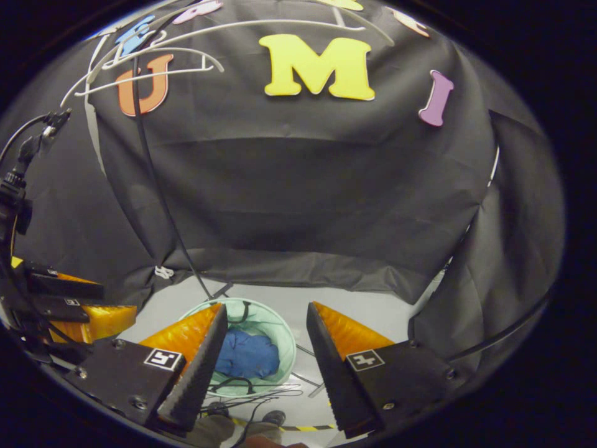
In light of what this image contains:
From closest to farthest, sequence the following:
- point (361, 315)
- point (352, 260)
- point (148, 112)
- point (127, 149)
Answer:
point (148, 112) → point (127, 149) → point (361, 315) → point (352, 260)

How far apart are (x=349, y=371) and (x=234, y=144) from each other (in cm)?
67.6

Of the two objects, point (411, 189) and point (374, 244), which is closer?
point (411, 189)

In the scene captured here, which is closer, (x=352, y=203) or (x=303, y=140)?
(x=303, y=140)

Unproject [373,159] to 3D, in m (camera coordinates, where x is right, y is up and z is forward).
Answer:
(0.260, 0.244, 0.615)

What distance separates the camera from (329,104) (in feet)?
1.656

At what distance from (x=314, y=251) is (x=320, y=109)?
68.2 cm

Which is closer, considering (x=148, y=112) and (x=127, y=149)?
(x=148, y=112)

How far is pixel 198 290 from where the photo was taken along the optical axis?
923 millimetres

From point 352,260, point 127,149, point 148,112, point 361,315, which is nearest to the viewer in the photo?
point 148,112

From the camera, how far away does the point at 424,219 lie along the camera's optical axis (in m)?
0.763

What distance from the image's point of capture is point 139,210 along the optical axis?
747mm

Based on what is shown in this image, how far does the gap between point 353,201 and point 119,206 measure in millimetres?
1073

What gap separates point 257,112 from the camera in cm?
52.2

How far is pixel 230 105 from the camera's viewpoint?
50.1cm

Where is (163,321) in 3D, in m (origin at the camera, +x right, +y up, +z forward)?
(-0.655, -0.563, 0.724)

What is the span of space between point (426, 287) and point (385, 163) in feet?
2.356

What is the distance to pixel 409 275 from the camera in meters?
0.904

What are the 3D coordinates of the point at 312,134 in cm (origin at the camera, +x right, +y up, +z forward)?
(5.3, 31.4, 56.9)

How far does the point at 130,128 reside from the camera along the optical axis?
1.606 feet

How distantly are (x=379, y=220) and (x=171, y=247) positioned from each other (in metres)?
1.072

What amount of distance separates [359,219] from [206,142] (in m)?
0.659

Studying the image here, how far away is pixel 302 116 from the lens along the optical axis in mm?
531
